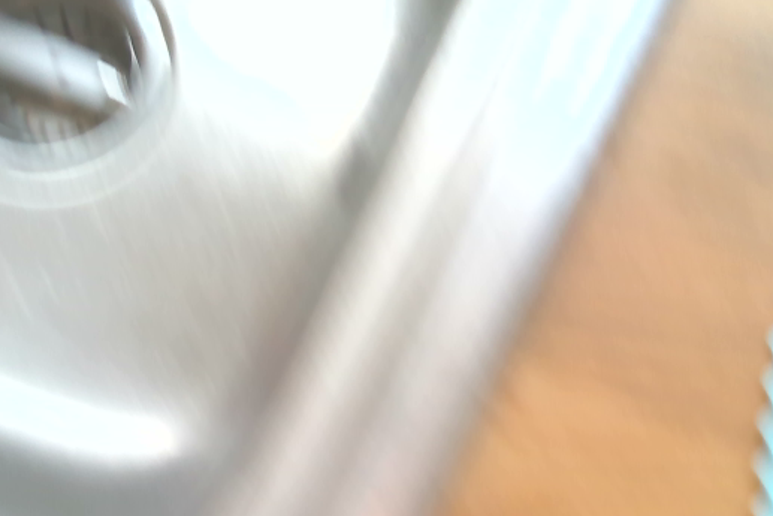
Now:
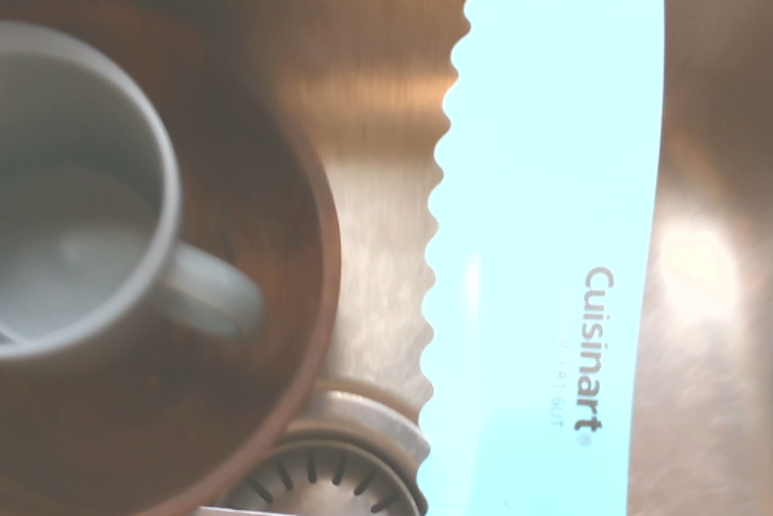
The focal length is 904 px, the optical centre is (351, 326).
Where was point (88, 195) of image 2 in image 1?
out of view
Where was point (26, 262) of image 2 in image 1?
out of view
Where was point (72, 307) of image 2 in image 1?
out of view
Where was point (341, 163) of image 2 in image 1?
out of view
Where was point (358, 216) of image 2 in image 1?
out of view
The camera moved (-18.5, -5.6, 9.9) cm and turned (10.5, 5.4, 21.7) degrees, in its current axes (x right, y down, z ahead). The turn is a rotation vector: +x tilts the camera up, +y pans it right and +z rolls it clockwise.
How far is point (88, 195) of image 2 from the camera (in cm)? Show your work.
Match in image 1: out of view, so can't triangulate
Estimated depth ≈ 28.8 cm
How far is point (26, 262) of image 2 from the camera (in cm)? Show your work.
Match in image 1: out of view, so can't triangulate
Estimated depth ≈ 28.3 cm
